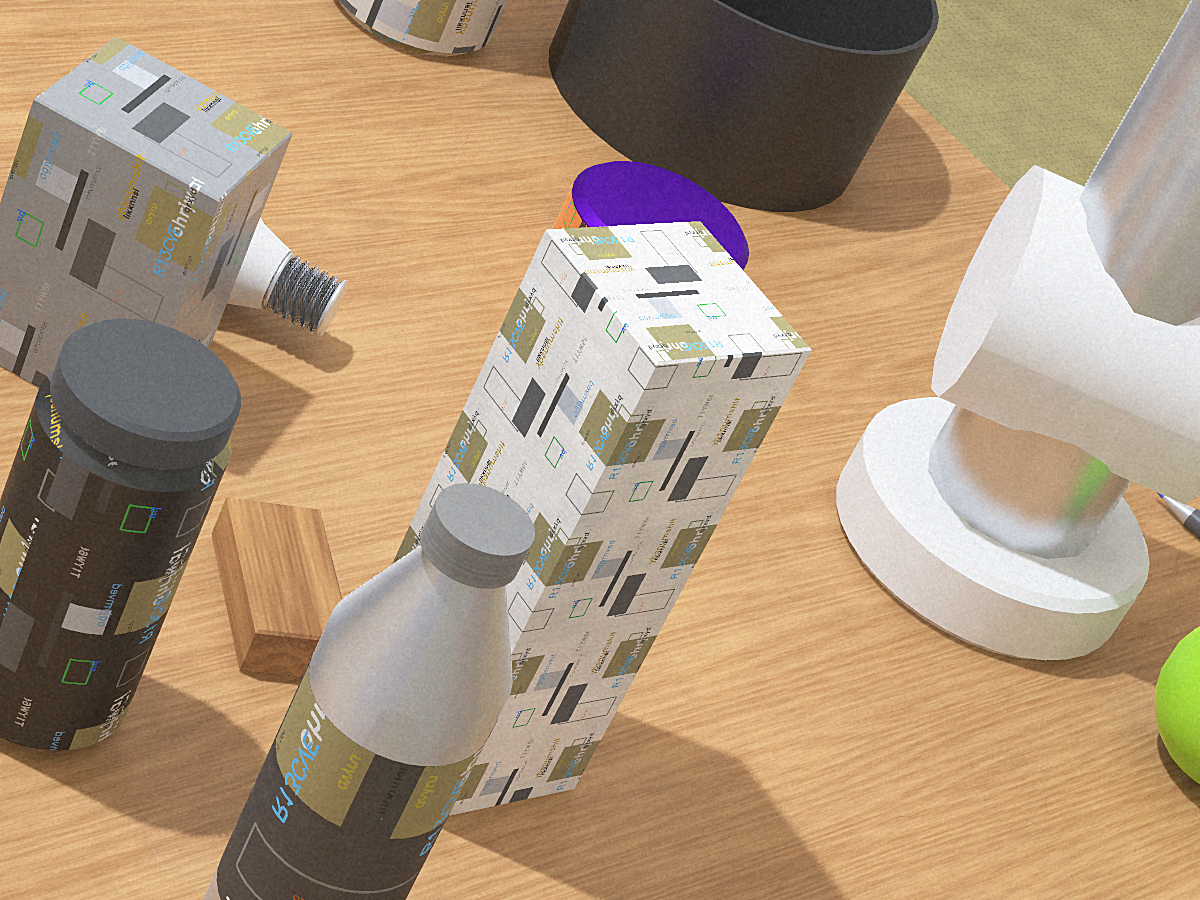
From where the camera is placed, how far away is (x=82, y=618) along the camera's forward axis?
891 millimetres

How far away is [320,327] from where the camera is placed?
3.730 ft

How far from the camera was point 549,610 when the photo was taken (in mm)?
925

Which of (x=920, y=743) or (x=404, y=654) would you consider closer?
(x=404, y=654)

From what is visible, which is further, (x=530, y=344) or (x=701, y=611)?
(x=701, y=611)

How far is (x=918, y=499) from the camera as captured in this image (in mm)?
1179

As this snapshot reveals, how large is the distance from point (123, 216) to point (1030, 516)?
0.388 meters

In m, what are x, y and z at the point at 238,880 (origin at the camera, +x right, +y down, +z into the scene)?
(-0.111, 0.132, 0.882)

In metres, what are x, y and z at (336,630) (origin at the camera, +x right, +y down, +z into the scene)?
(-0.076, 0.052, 0.835)

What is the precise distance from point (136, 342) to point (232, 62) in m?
0.447

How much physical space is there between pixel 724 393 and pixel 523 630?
0.103 meters

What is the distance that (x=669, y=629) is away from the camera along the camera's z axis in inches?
43.62

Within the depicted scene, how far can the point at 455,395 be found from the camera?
117.3 centimetres

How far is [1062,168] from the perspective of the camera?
360.8cm

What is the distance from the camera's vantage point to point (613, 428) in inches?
34.65

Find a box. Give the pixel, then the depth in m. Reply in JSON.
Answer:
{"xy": [127, 205], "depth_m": 1.022}

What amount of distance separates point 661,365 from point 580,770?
0.661 feet

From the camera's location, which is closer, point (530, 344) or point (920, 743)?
point (530, 344)
